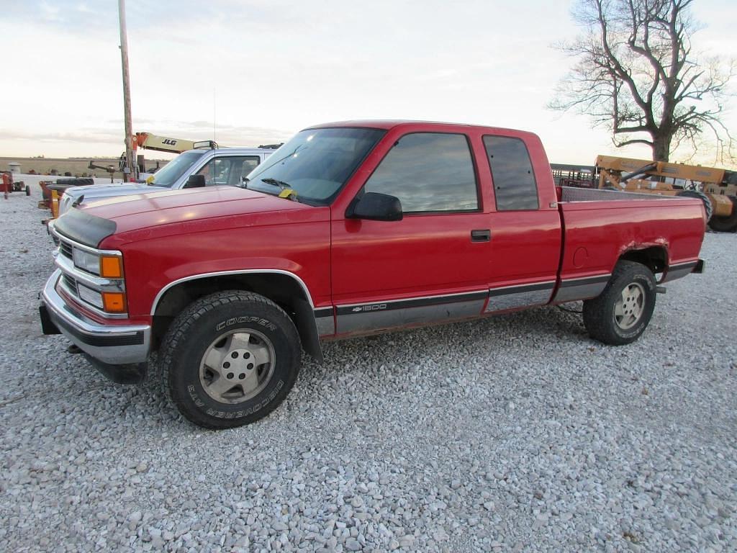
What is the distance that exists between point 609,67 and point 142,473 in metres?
33.2

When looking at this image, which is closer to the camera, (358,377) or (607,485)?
(607,485)

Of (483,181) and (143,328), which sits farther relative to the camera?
(483,181)

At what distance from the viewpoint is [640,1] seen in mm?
28516

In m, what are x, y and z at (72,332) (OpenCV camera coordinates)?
(-1.75, 0.33, 3.19)

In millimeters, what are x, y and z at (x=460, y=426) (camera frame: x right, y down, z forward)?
(604, 988, 3545)

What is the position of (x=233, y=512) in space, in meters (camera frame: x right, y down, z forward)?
(-0.67, 1.17, 2.66)

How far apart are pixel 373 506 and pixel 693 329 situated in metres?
4.72

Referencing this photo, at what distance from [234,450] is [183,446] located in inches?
12.1

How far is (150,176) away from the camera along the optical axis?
8508mm

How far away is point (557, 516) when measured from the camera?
8.97ft

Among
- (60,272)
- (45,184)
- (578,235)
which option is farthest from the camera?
(45,184)

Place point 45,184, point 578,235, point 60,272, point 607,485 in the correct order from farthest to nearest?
1. point 45,184
2. point 578,235
3. point 60,272
4. point 607,485

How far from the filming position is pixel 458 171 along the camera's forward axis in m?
4.10

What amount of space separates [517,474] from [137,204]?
293cm

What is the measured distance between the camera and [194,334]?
3154 millimetres

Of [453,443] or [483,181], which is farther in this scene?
[483,181]

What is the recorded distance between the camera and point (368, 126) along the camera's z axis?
4.01m

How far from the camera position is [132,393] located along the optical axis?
3758mm

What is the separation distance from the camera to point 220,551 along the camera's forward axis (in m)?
2.42

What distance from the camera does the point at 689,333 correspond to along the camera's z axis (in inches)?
224

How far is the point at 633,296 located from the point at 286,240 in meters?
3.63

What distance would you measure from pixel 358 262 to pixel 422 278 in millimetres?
565
